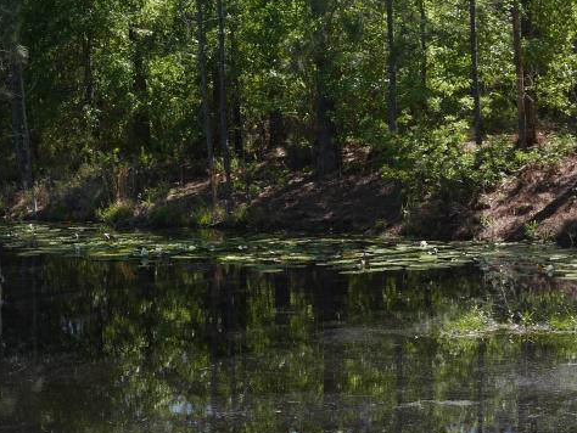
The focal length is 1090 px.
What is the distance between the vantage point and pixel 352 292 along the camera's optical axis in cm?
1278

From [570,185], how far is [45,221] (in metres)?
11.3

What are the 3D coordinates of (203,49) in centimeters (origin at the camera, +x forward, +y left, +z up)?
(2167, 168, 330)

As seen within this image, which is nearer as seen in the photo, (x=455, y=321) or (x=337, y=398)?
(x=337, y=398)

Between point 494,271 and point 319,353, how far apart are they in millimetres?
5164

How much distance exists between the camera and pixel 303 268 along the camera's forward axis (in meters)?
15.0

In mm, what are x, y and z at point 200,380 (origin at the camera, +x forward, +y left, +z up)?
(8688, 706, -1311)

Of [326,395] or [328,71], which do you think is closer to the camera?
[326,395]

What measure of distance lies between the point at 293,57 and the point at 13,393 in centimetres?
1394

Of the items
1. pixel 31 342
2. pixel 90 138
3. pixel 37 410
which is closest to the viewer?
pixel 37 410

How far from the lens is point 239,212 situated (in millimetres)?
20996

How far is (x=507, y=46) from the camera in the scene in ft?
74.1

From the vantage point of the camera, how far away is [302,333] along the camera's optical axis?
10440 mm

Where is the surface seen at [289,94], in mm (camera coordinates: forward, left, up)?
(23190, 2, 2561)

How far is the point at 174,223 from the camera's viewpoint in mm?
21711

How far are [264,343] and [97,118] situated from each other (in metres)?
16.5

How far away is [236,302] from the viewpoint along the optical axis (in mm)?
12475

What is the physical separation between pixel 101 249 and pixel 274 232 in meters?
3.61

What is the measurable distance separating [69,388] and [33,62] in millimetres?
18347

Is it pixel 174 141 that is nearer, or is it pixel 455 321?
pixel 455 321

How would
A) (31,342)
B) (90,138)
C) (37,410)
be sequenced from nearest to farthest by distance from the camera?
(37,410) < (31,342) < (90,138)

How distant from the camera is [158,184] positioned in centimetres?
2410

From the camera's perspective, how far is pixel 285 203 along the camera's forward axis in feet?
70.0
